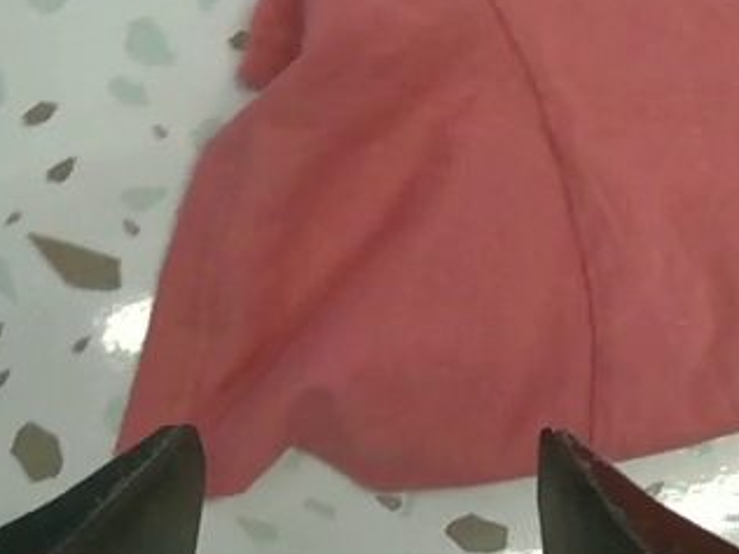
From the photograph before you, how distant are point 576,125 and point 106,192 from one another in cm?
16.2

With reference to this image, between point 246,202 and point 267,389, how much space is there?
0.062m

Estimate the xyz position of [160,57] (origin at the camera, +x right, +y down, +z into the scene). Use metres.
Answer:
(-0.070, -0.073, 0.310)

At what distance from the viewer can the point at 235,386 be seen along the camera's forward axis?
0.975ft

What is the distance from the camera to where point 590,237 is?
12.46 inches

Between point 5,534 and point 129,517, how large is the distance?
0.015m

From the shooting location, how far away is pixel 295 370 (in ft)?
0.963

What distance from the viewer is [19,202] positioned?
30.0 centimetres

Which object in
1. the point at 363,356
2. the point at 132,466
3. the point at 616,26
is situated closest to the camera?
the point at 132,466

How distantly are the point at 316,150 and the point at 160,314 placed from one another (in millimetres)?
75

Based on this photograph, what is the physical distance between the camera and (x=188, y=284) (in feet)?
0.987

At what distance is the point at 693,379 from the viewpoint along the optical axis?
12.36 inches

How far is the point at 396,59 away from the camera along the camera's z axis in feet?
1.037

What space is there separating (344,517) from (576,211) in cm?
13.1

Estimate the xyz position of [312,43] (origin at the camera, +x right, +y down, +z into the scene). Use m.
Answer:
(-0.019, -0.078, 0.306)

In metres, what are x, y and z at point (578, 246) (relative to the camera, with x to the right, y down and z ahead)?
(0.073, -0.011, 0.316)

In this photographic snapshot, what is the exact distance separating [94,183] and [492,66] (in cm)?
14.1

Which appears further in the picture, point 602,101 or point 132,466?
point 602,101

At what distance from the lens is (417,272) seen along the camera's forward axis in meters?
0.309

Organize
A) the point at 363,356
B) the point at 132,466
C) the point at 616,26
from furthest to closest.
the point at 616,26
the point at 363,356
the point at 132,466

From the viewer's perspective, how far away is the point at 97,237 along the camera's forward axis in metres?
0.301

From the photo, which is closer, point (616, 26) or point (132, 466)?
point (132, 466)
